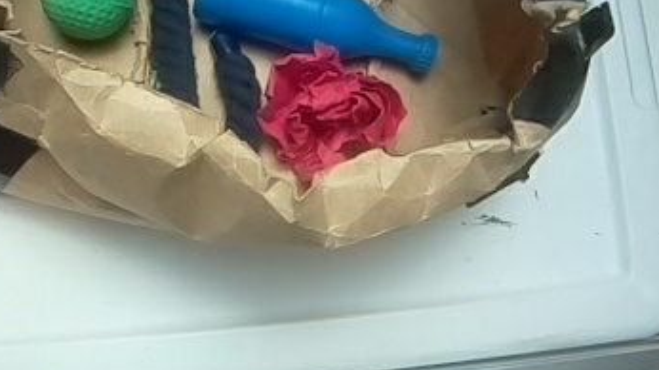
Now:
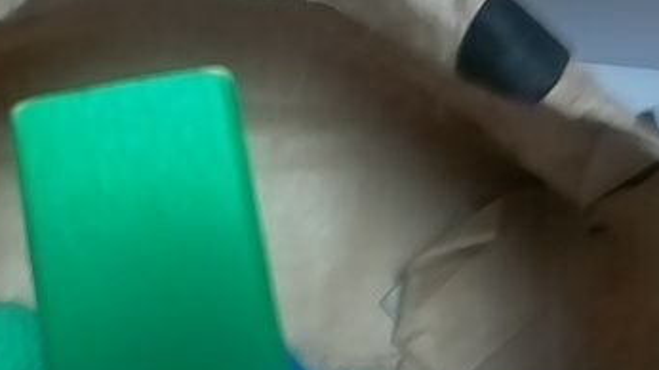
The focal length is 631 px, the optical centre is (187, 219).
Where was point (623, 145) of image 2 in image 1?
out of view
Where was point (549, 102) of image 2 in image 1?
out of view
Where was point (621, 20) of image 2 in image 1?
out of view
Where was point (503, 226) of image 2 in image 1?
out of view
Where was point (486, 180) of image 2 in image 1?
out of view
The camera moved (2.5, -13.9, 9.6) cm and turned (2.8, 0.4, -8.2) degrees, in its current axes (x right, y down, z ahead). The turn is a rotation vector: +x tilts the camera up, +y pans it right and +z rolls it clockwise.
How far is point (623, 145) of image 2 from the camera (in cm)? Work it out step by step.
Match in image 1: out of view, so can't triangulate
Depth by eye ≈ 10.7 cm
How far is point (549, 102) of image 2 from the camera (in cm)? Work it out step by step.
Match in image 1: out of view, so can't triangulate
Depth by eye ≈ 10.6 cm
